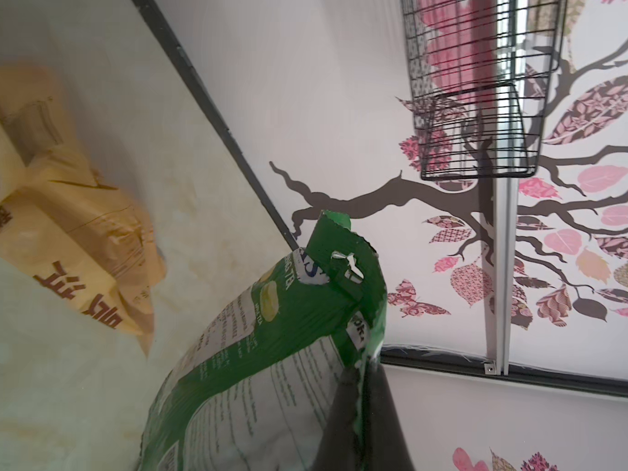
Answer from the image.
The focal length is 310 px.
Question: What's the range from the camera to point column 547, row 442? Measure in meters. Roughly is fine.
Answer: Approx. 0.73 meters.

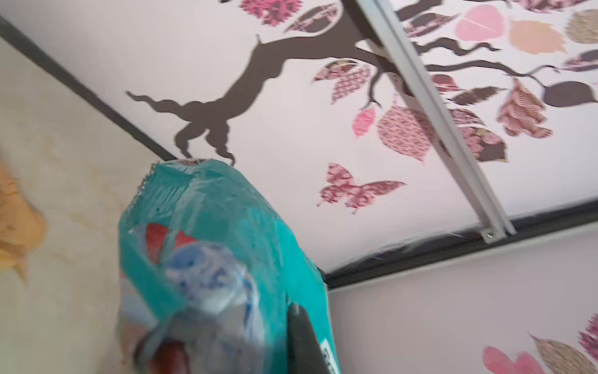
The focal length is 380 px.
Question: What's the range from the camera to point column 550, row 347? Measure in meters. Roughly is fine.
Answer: Approx. 0.84 meters.

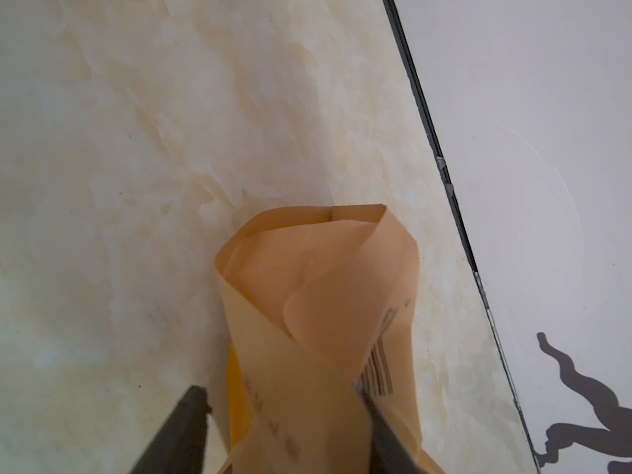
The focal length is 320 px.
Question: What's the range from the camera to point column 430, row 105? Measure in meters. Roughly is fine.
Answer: Approx. 0.32 meters.

